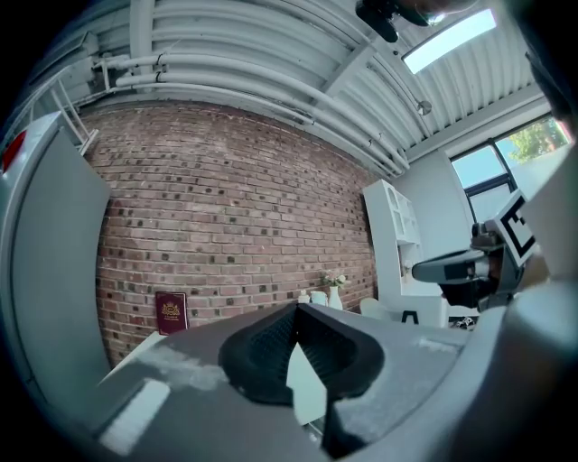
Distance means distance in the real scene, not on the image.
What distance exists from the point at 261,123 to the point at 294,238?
1135 mm

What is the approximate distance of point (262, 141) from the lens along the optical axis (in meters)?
1.01

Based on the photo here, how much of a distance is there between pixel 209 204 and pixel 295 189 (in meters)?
0.63

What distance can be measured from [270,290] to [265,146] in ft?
3.61

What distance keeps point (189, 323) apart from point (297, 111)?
73.93 inches

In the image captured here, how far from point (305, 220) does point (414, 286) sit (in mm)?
1408

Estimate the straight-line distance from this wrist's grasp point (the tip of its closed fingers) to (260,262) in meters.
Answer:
0.72

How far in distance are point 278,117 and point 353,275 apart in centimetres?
171.9

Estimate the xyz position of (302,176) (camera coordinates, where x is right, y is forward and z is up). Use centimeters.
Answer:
(8.1, 111.1, 48.9)

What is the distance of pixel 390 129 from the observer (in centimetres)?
143.9

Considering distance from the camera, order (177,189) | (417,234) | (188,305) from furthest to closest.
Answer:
(417,234) → (177,189) → (188,305)

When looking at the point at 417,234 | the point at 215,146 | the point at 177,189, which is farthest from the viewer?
the point at 417,234

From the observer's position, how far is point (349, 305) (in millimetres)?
1021

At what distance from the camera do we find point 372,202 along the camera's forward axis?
128.4cm

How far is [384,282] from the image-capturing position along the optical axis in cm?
109.2

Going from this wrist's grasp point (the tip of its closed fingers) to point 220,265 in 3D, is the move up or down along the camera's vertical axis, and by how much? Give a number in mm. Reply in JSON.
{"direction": "down", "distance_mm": 126}

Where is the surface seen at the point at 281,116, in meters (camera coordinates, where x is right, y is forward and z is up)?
(-0.118, 1.151, 1.208)

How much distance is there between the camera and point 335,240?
1.11 metres

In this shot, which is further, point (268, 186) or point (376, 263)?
point (376, 263)

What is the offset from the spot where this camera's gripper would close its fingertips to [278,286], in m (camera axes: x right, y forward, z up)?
(-0.095, 0.698, -0.277)

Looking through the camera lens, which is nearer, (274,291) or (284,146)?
(274,291)

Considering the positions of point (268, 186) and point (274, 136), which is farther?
point (274, 136)

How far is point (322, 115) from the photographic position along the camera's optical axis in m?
1.08

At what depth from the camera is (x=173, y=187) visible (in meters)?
0.64

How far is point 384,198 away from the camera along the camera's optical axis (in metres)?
1.17

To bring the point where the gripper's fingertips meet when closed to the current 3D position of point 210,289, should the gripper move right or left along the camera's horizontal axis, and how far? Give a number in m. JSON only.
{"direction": "left", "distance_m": 0.446}

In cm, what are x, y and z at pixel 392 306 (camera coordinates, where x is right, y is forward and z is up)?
(89.5, 97.3, -65.8)
